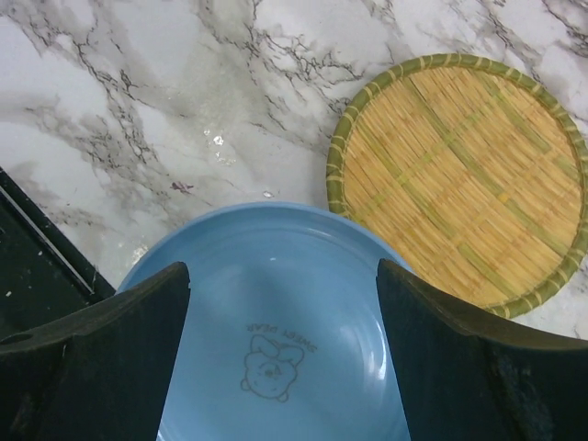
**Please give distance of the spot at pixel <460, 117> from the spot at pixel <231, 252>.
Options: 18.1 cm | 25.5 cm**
18.1 cm

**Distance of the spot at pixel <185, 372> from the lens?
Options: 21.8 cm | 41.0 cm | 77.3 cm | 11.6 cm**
21.8 cm

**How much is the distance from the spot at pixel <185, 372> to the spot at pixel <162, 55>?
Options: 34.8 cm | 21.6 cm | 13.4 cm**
21.6 cm

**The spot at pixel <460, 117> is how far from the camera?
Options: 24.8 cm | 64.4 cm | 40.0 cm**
24.8 cm

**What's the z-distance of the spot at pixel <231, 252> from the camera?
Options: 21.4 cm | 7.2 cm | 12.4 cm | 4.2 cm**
21.4 cm

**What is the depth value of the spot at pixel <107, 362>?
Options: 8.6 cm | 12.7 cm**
8.6 cm

